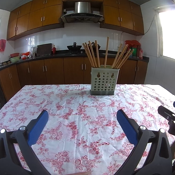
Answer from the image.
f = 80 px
[request] I'm wondering how far the pale green perforated utensil holder near (x=103, y=82) is from the dark counter near (x=56, y=56). Measure in m.
[reply] roughly 1.28 m
[request] Give me the depth of the pale green perforated utensil holder near (x=103, y=82). Measure in m.
[reply] roughly 0.40 m
[request] Which has the larger distance to the camera, the spot at (x=24, y=66) or the spot at (x=15, y=98)?
[reply] the spot at (x=24, y=66)
[request] Is the dark counter near (x=56, y=56) or the spot at (x=128, y=101) the nearer one?
[reply] the spot at (x=128, y=101)
[request] I want the one farther from the camera, the spot at (x=48, y=91) or the spot at (x=21, y=64).
[reply] the spot at (x=21, y=64)
[request] Give the depth of the spot at (x=93, y=36) relative to the camera. Measure in m.
[reply] roughly 1.76 m
[request] How far is the spot at (x=39, y=34) from me, looking through this camera (m)?
[reply] roughly 1.56 m
